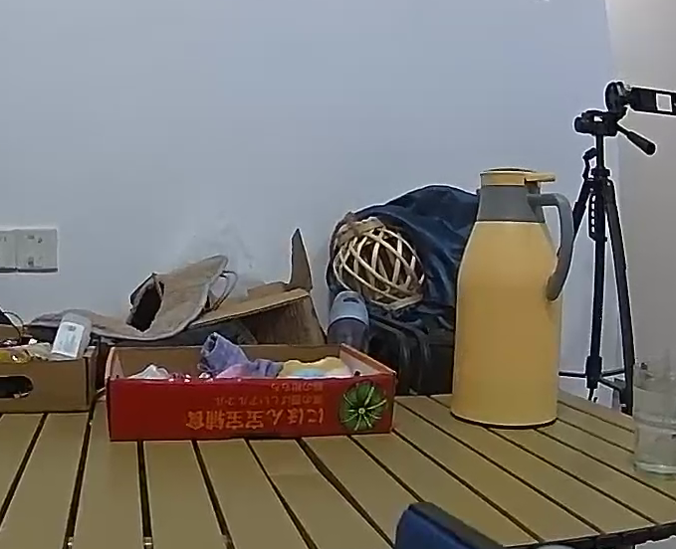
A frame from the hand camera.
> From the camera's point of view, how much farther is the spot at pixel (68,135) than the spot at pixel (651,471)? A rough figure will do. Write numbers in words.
seventy-six centimetres
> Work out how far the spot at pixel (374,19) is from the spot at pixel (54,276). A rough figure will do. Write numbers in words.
ninety-two centimetres
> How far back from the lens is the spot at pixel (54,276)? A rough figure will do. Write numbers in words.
one hundred forty-five centimetres
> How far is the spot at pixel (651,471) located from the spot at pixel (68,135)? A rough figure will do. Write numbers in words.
one hundred twenty-five centimetres
